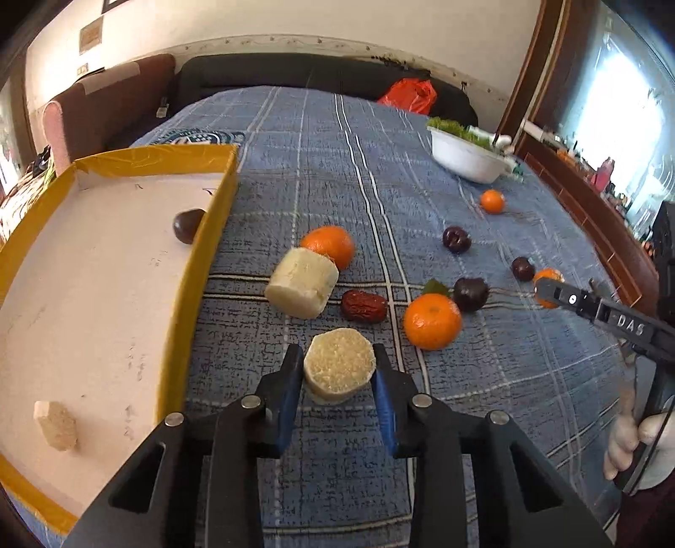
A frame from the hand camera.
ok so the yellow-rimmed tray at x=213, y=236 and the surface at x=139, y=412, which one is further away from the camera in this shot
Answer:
yellow-rimmed tray at x=213, y=236
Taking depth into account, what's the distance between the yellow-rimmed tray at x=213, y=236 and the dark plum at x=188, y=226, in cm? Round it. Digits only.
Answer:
3
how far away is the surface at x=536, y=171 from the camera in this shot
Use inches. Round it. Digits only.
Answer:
37
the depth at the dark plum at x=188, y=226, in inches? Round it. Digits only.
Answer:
6
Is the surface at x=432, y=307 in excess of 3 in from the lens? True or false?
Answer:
true
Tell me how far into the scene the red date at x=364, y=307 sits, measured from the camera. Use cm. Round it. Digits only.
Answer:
16
